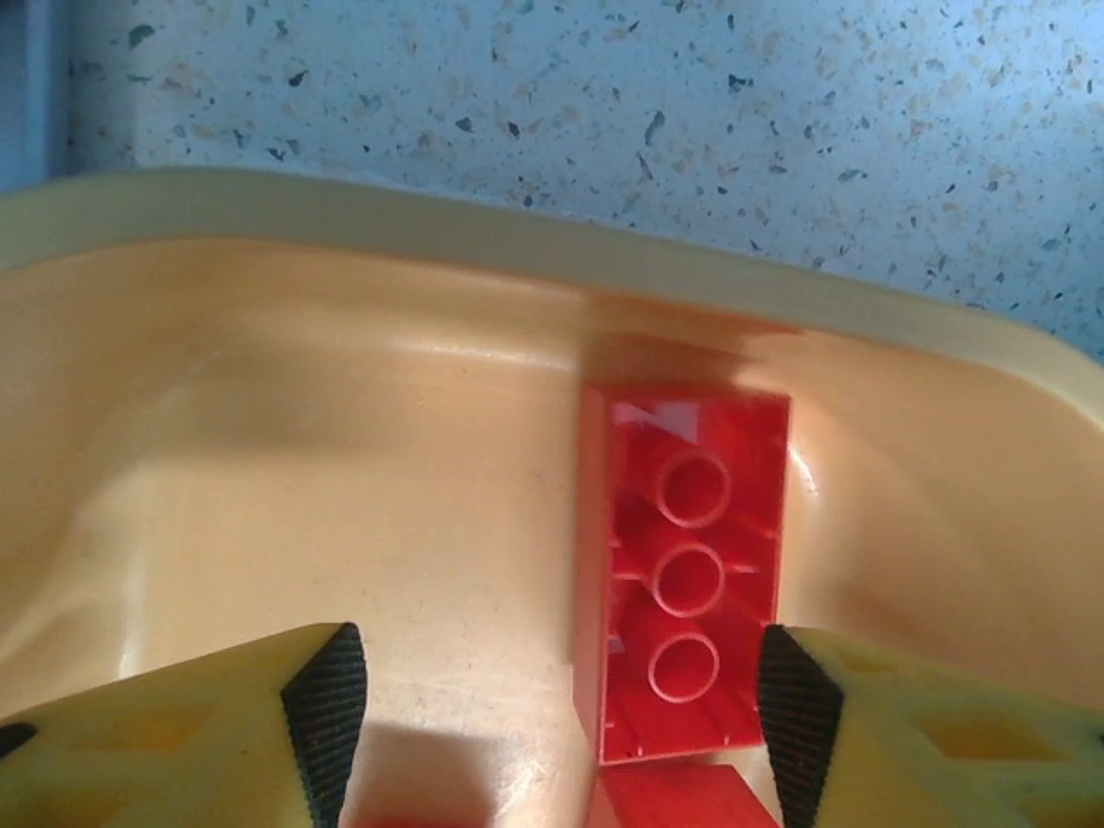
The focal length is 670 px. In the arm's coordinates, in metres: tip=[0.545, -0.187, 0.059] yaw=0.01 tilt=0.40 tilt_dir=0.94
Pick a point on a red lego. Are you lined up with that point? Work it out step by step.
Red lego: at (680, 464)
Where the gripper would land: (517, 566)
Error right in the picture ~ 0.023 m
Error up in the picture ~ 0.024 m
Picture right, in the arm's axes = (cos(yaw), sin(yaw)) = (cos(0.01), sin(0.01)) = (1.000, 0.010)
Picture up, in the arm's axes = (-sin(yaw), cos(yaw)) = (-0.010, 1.000)
Move = error right * picture right + error up * picture up = 0.023 * (1.000, 0.010) + 0.024 * (-0.010, 1.000) = (0.023, 0.024) m
Target = tip + move = (0.545, -0.187) + (0.023, 0.024) = (0.568, -0.163) m
Distance to move = sqrt(0.023**2 + 0.024**2) = 0.033 m
Lined up (within 0.02 m)? 0.033 >= 0.02, so no
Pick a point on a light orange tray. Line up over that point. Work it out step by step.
Light orange tray: at (288, 395)
Where the gripper would land: (517, 566)
Error right in the picture ~ -0.039 m
Error up in the picture ~ 0.033 m
Picture right, in the arm's axes = (cos(yaw), sin(yaw)) = (cos(0.01), sin(0.01)) = (1.000, 0.010)
Picture up, in the arm's axes = (-sin(yaw), cos(yaw)) = (-0.010, 1.000)
Move = error right * picture right + error up * picture up = -0.039 * (1.000, 0.010) + 0.033 * (-0.010, 1.000) = (-0.039, 0.033) m
Target = tip + move = (0.545, -0.187) + (-0.039, 0.033) = (0.506, -0.154) m
Distance to move = sqrt((-0.039)**2 + 0.033**2) = 0.051 m
Lined up before moving (within 0.02 m)? 0.051 >= 0.02, so no
